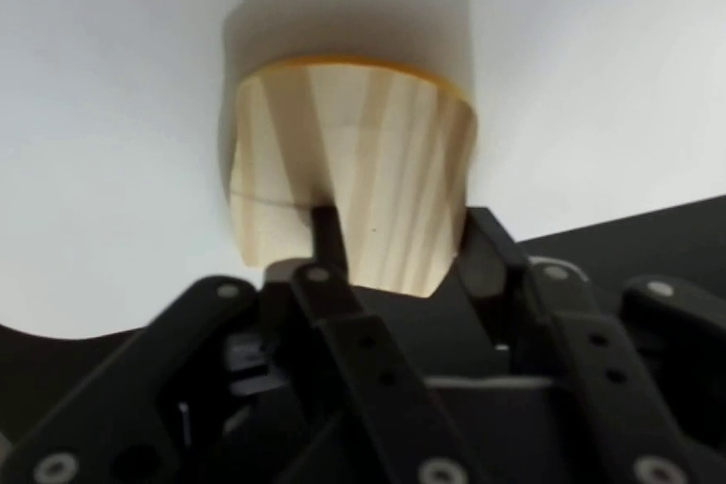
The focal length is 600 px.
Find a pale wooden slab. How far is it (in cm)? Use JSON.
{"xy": [355, 127], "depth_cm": 14.9}
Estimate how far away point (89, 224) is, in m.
0.190
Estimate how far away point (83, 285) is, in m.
0.205
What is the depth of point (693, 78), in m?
0.149
